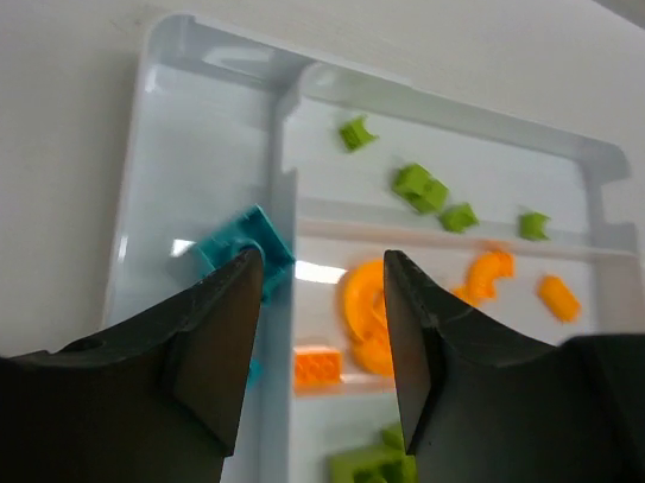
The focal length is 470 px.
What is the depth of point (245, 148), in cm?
24.3
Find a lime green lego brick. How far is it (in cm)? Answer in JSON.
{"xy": [459, 217], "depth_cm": 28.6}
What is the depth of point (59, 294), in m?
0.196
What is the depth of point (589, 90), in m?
0.394
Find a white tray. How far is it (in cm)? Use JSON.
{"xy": [240, 114], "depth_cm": 24.6}
